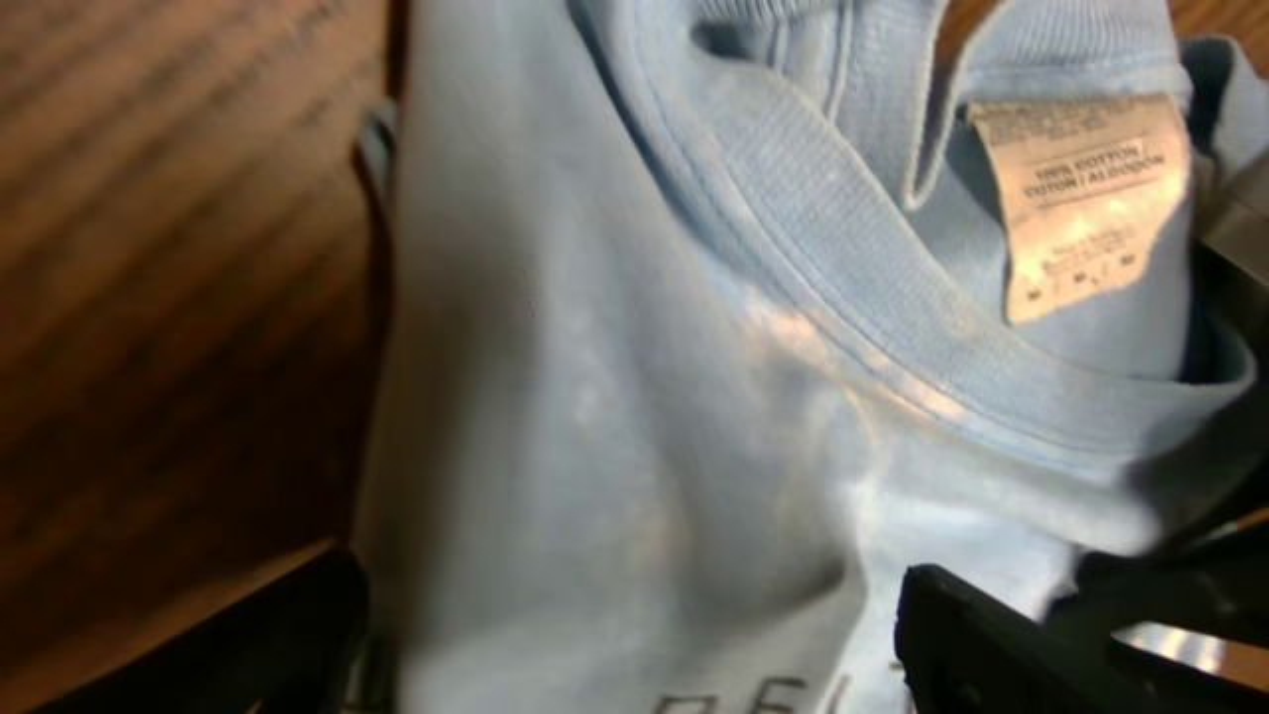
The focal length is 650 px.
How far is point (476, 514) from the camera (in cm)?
10.7
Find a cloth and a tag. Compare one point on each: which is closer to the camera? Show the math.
Cloth: pixel (738, 415), depth ~ 12.5 cm
Tag: pixel (1091, 157), depth ~ 15.2 cm
Compare the depths: 12.5 < 15.2
Closer: cloth
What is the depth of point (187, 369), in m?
0.093
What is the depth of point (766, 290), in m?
0.128
